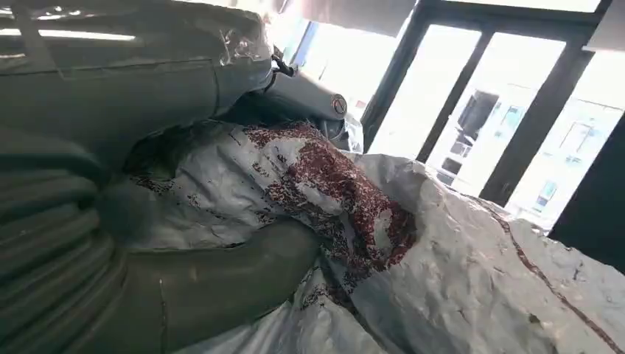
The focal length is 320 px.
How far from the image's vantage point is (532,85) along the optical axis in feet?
4.93

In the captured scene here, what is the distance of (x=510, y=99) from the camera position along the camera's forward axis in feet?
5.09

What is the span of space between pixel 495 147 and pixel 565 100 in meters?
0.34

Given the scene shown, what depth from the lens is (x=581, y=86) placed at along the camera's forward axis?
1378 millimetres

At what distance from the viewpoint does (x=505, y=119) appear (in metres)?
1.55

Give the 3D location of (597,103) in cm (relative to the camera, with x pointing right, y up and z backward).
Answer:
(120.7, 31.6, -134.4)

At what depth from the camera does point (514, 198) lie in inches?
58.69

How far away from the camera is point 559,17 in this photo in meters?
1.45

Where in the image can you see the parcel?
(457,273)

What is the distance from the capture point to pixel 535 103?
1459 millimetres

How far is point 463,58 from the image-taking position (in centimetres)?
171.0

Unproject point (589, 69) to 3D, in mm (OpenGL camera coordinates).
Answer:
(1195, 471, -1367)
